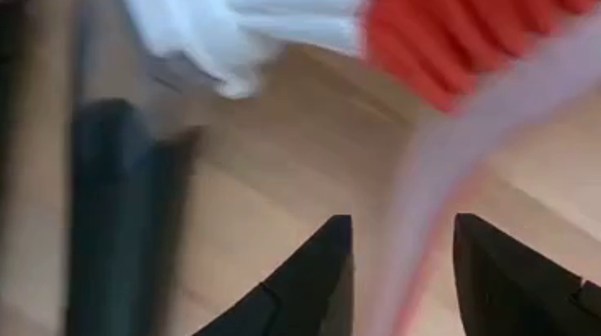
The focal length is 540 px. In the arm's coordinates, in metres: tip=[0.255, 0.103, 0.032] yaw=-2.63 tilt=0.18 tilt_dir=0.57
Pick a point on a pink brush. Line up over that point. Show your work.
Pink brush: pixel (488, 107)
Where the gripper would land: (430, 176)
Error right in the picture: about 0.013 m
Error up in the picture: about 0.020 m
Picture right, in the arm's axes = (cos(yaw), sin(yaw)) = (cos(-2.63), sin(-2.63)) = (-0.872, -0.490)
Picture up, in the arm's axes = (-sin(yaw), cos(yaw)) = (0.490, -0.872)
Move = error right * picture right + error up * picture up = 0.013 * (-0.872, -0.490) + 0.020 * (0.490, -0.872) = (-0.002, -0.024) m
Goal = tip + move = (0.255, 0.103) + (-0.002, -0.024) = (0.253, 0.079) m
Distance to move = sqrt((-0.002)^2 + (-0.024)^2) = 0.024 m
Lined up already (within 0.02 m)? 0.024 >= 0.02, so no
